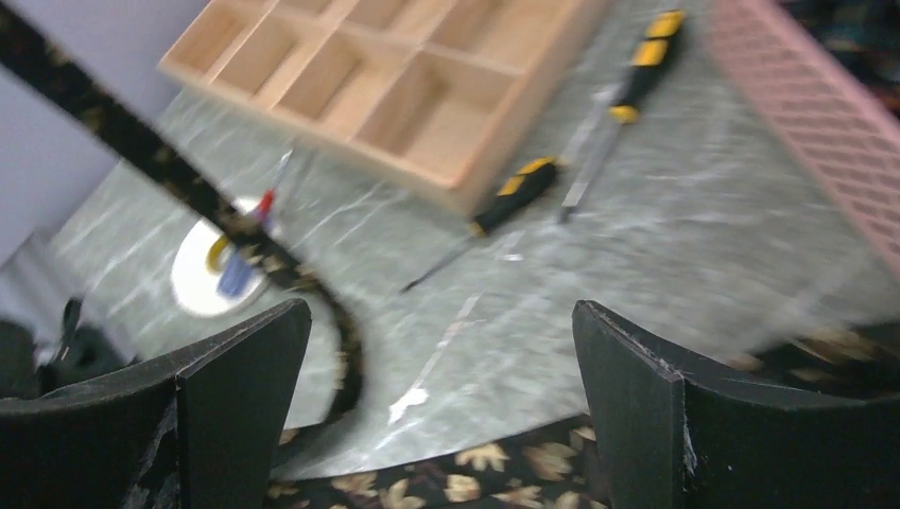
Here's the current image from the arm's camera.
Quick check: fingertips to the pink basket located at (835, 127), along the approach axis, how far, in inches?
about 5.6 inches

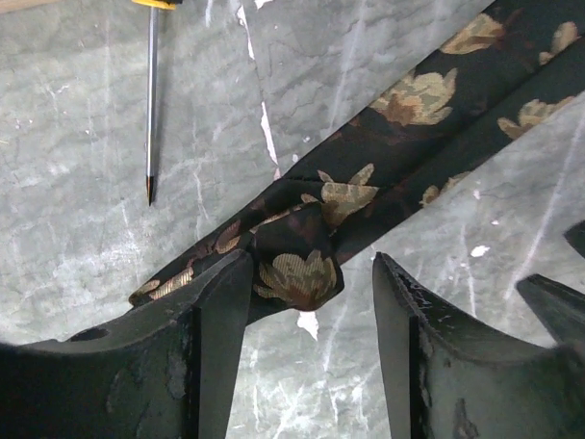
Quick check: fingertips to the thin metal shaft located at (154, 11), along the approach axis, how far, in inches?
about 2.5 inches

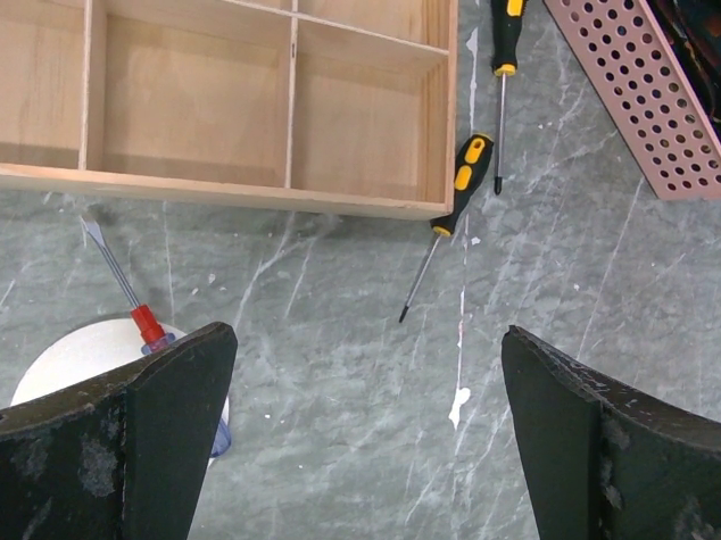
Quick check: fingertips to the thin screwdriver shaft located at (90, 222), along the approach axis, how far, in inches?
about 5.2 inches

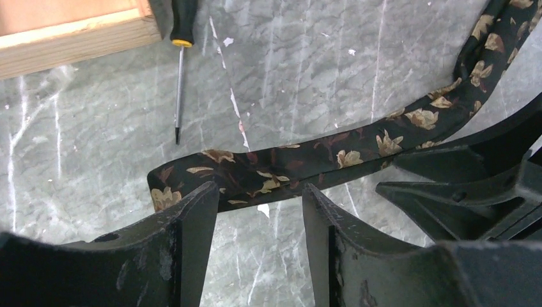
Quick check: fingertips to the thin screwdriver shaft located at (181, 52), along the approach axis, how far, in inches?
about 4.6 inches

